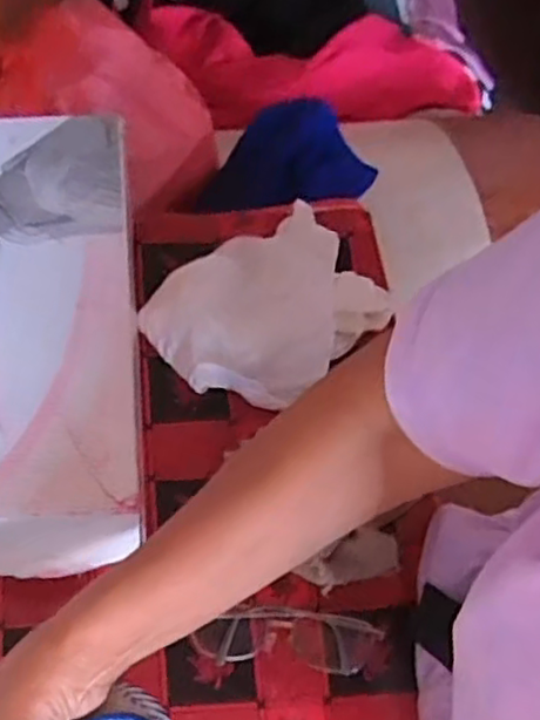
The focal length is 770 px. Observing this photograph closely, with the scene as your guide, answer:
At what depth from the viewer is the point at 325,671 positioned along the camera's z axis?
0.477 metres

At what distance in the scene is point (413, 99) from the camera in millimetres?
1177

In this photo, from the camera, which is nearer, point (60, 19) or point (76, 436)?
point (76, 436)

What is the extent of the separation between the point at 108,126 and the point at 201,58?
67.8 cm

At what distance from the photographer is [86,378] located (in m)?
0.473

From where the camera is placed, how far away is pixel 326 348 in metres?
0.580

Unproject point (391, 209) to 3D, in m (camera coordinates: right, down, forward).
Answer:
(0.120, -0.146, 0.872)

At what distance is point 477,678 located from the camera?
0.930ft

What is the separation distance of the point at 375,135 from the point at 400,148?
3.7 cm

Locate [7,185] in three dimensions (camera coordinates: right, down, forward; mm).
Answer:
(-179, -113, 533)

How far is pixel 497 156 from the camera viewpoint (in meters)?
0.955

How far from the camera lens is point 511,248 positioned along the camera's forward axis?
0.289m

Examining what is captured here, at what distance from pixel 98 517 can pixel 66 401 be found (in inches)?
3.11

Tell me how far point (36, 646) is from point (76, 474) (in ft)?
0.378

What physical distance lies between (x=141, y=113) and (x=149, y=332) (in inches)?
9.57

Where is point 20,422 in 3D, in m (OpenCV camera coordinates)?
(-0.150, 0.039, 0.449)

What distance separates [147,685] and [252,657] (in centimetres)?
7.1

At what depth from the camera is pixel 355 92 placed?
112.9 cm

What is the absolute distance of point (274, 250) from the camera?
0.621 metres
